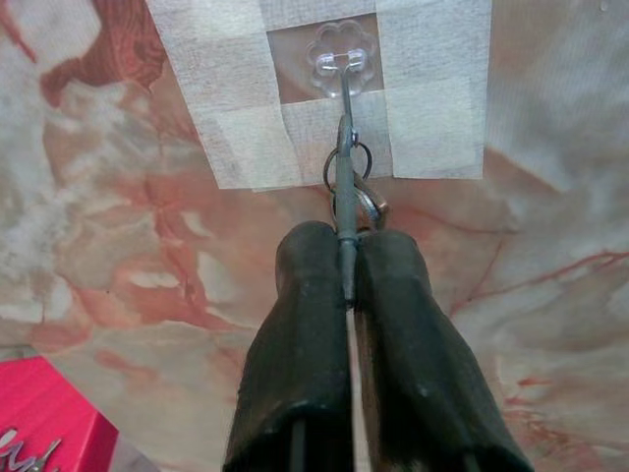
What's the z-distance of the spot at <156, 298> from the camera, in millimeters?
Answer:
~205 millimeters
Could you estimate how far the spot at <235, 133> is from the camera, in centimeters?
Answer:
~14.4 centimeters
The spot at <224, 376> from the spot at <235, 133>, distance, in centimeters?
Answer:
~16.8 centimeters
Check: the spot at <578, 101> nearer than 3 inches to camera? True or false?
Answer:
False
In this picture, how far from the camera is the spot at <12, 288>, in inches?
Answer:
~8.0 inches
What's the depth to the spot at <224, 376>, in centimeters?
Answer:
~25.1 centimeters
